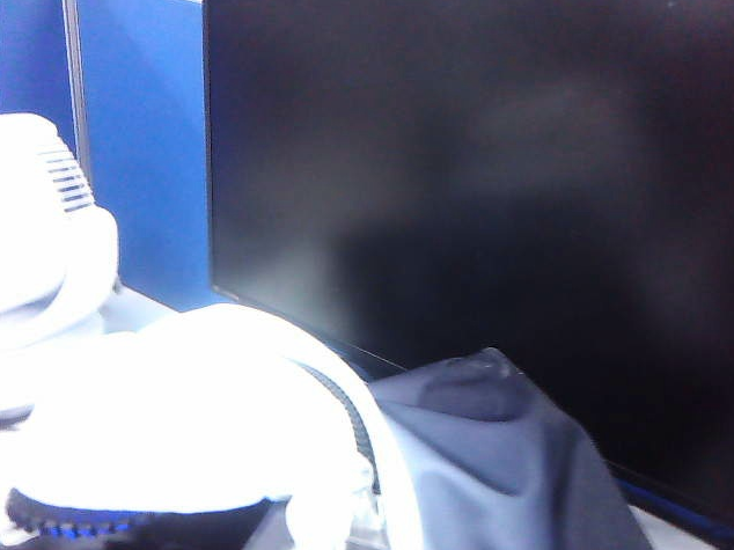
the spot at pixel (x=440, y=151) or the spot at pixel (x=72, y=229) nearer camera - The spot at pixel (x=440, y=151)
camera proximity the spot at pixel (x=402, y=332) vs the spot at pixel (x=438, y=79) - The spot at pixel (x=438, y=79)
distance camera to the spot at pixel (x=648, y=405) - 36.0 cm
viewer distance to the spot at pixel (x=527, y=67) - 31.4 cm
